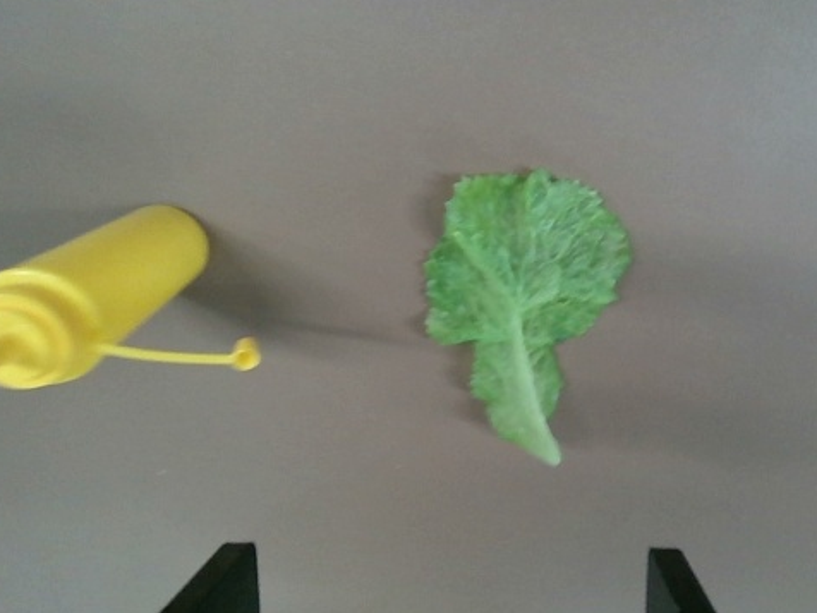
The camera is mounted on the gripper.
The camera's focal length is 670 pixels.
How should I move, left or right, to get my gripper in line with the leaf? Tell me briefly.
Answer: Should be right.
How far ahead along the tool axis is the leaf from the TCP? Tell me briefly.
Answer: Approx. 22.4 centimeters.
What vertical correction in the tool frame aligns the tool tip with the leaf? Tell me briefly.
Answer: Just 5.8 centimeters up.
